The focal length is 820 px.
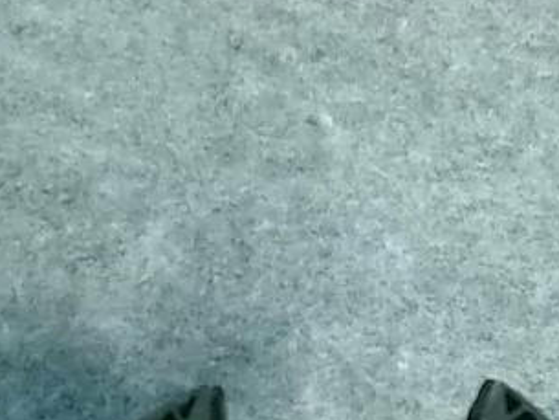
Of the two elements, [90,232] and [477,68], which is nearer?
[90,232]

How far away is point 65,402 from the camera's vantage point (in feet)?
0.561

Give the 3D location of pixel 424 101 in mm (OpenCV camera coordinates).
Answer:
(39, -29, 223)

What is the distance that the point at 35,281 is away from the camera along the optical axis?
0.183 metres

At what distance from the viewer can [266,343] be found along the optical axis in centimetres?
18.2

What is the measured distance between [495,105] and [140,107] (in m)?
0.095

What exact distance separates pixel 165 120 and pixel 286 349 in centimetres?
6.7

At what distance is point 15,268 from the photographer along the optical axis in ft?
0.603

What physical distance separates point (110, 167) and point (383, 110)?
0.073 meters

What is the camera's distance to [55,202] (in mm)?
193

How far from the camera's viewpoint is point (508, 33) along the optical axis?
0.788ft

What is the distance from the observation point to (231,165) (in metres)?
0.204

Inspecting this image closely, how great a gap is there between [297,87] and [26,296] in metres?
0.088

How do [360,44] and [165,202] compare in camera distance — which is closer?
[165,202]

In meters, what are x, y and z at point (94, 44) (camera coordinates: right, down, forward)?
(-0.048, -0.042, 0.217)

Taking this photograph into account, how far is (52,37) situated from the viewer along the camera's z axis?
0.710ft

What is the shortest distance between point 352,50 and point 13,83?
0.293 ft

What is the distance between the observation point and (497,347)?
0.189m

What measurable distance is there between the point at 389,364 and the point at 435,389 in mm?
12

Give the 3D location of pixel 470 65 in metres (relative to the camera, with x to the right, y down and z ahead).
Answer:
(0.053, -0.040, 0.232)
